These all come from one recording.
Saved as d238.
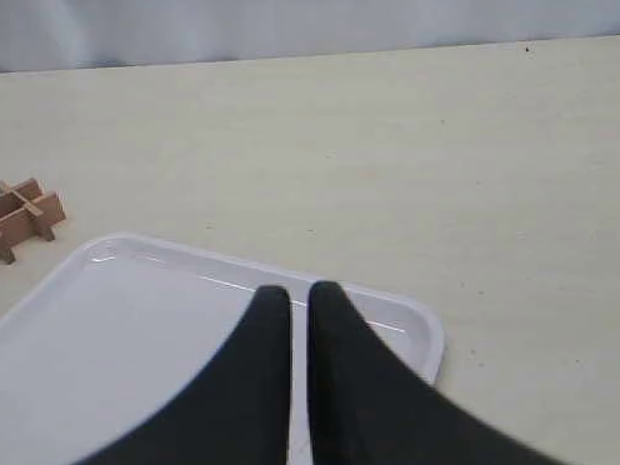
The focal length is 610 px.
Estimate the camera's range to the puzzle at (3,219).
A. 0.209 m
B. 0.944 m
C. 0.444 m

C

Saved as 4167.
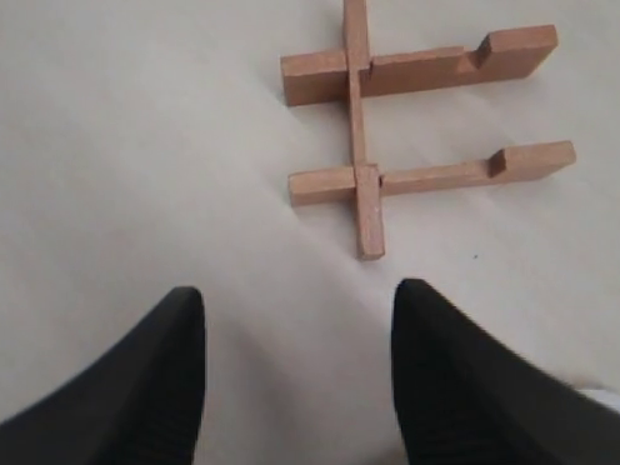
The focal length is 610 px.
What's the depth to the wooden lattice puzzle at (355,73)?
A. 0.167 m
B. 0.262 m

A

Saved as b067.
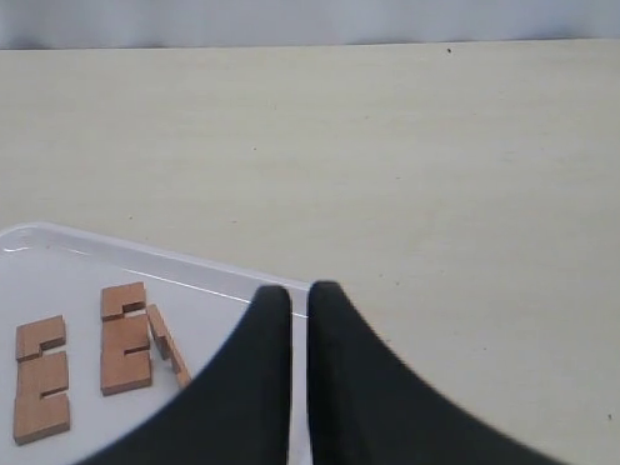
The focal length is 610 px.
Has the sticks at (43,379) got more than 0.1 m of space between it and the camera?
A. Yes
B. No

A

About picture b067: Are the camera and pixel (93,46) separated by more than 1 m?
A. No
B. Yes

A

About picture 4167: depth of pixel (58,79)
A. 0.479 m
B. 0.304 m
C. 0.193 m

C

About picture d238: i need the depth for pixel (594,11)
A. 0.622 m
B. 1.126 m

A

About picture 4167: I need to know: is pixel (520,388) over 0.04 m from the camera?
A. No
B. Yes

B

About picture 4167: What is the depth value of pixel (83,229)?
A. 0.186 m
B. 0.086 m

A

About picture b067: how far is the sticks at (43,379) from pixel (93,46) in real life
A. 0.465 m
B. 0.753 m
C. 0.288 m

A

